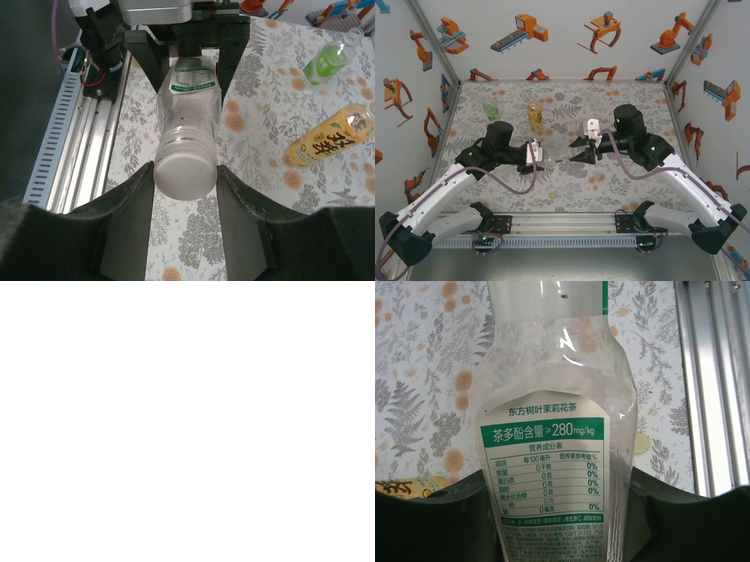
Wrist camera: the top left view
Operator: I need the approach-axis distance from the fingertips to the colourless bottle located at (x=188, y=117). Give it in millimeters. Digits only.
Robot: 37
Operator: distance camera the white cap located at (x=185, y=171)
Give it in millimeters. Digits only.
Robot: 135
